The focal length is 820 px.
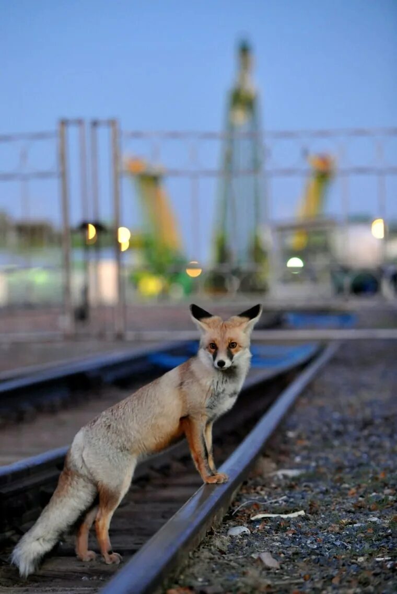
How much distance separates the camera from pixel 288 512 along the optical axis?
444 centimetres

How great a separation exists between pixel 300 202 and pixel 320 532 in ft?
60.0

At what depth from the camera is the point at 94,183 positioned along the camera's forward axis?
15.1 meters

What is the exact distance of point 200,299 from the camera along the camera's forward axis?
66.8 ft

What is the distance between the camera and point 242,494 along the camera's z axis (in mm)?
4820

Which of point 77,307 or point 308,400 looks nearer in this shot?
point 308,400

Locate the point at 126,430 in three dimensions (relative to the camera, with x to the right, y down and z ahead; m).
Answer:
(-0.35, 0.65, 3.99)

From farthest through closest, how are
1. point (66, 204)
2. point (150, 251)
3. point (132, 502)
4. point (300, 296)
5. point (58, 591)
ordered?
point (150, 251) > point (300, 296) > point (66, 204) > point (132, 502) > point (58, 591)

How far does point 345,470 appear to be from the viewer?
19.0 ft

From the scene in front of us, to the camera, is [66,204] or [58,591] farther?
[66,204]

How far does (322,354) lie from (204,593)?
11.0m

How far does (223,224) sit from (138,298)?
6.32 metres

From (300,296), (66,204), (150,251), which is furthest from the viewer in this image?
(150,251)

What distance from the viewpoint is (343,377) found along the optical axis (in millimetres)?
12188

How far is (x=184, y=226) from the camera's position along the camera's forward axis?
63.5 feet

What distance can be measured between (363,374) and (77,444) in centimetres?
918

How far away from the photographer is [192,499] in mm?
3863

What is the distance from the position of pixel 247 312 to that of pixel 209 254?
1649 centimetres

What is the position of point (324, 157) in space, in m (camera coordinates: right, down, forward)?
(2.68, -2.98, 17.58)

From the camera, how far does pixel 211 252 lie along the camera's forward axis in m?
20.7

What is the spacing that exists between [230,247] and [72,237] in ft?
16.8

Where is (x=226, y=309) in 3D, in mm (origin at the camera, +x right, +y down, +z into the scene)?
(850, 381, 25047)

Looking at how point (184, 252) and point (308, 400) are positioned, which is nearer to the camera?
point (308, 400)
